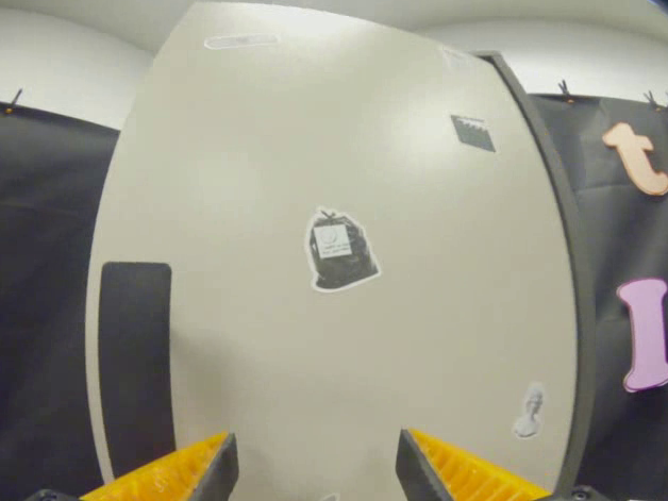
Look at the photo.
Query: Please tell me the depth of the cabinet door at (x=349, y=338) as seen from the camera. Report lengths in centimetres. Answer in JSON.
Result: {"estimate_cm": 18.7}
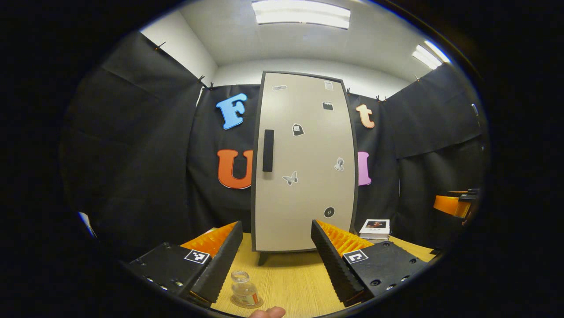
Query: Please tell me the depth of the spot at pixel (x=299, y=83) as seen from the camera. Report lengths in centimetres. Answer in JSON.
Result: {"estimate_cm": 50.1}
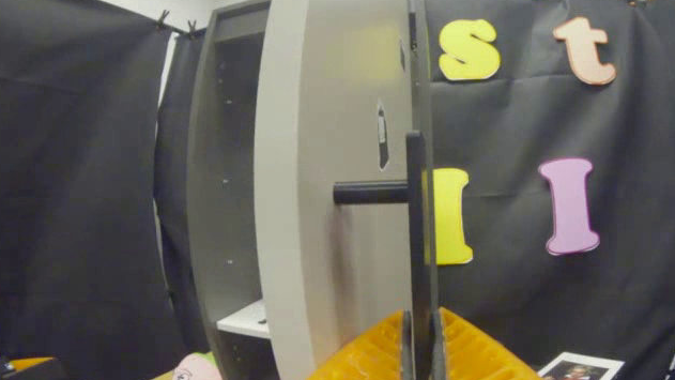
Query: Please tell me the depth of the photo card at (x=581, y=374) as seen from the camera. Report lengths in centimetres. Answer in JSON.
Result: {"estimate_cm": 49.5}
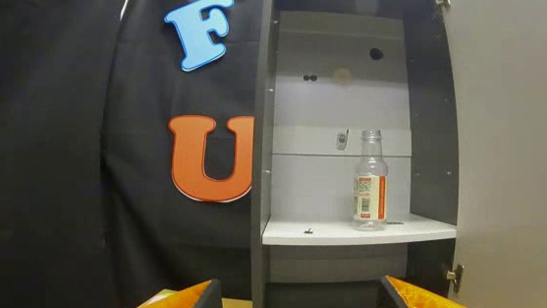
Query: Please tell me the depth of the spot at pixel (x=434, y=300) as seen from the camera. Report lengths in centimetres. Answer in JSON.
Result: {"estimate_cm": 11.3}
